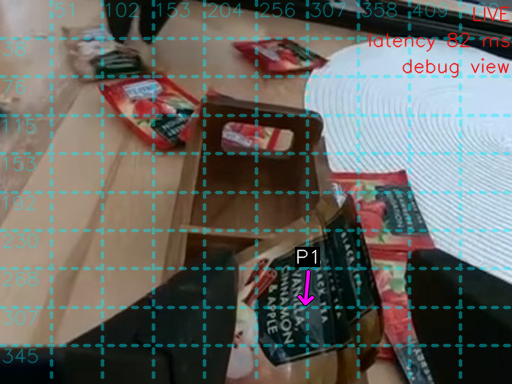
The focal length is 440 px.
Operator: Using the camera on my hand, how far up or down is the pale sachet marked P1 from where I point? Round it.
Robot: Down 4 centimeters.
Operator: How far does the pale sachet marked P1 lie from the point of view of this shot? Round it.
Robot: 16 centimeters.
